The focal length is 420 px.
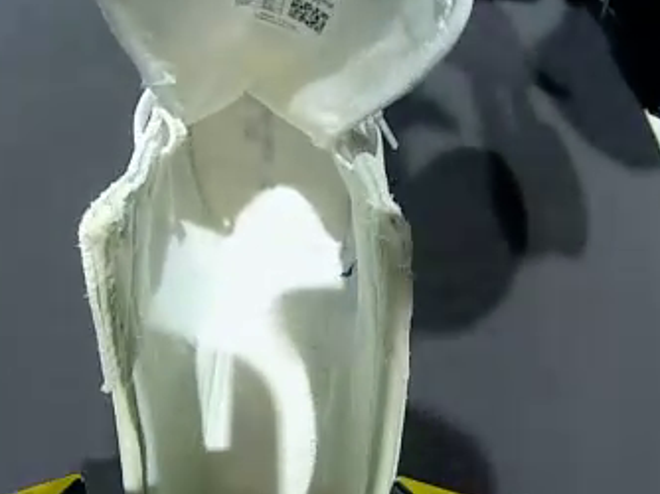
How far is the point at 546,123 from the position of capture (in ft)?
0.85

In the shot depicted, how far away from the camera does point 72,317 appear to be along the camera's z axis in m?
0.17

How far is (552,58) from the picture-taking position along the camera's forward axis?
0.953 ft

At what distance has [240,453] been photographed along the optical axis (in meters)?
0.15

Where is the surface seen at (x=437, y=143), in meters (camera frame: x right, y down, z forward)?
(0.064, -0.062, 0.236)

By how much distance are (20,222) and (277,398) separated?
170 millimetres

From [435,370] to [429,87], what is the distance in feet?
0.56

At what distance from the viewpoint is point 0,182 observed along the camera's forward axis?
191mm

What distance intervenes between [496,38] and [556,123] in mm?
81

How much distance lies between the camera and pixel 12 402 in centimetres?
15.5

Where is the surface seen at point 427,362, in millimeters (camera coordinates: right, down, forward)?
(49, 54, 194)

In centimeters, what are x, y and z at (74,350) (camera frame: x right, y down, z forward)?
(-12.3, 4.6, 17.0)

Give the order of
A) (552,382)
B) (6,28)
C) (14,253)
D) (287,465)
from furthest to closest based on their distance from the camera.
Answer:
(6,28)
(552,382)
(14,253)
(287,465)

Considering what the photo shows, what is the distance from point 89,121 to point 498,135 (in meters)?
0.25

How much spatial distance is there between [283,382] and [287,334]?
0.064 feet

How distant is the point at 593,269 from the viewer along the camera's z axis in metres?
0.23

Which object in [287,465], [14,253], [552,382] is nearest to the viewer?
[287,465]

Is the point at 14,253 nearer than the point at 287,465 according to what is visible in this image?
No

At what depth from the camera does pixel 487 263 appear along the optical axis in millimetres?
216

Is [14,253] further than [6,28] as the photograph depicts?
No

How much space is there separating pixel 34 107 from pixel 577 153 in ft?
1.19

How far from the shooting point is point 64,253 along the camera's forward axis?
0.18 meters

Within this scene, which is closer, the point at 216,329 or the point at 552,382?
the point at 216,329
